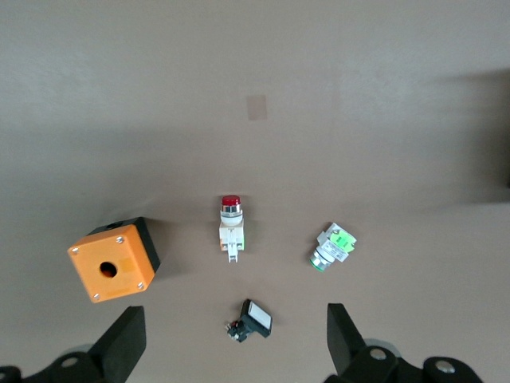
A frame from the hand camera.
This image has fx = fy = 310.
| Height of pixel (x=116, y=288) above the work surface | 2.4 in |
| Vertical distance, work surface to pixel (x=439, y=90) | 0.0 in |
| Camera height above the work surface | 15.6 in |
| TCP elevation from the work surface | 10.0 in |
